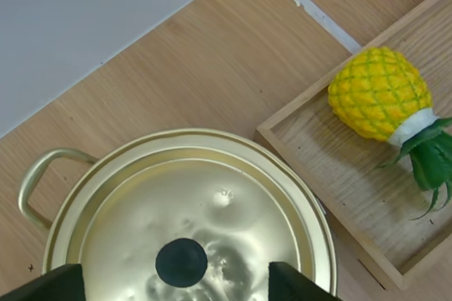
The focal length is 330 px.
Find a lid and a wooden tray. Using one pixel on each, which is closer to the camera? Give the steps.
Lid: at (175, 225), depth ≈ 19.5 cm
Wooden tray: at (372, 204), depth ≈ 25.7 cm
Comparison: 19.5 < 25.7
Closer to the camera: lid
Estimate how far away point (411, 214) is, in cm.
25.4
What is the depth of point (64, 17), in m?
0.320
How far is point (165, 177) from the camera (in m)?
0.207
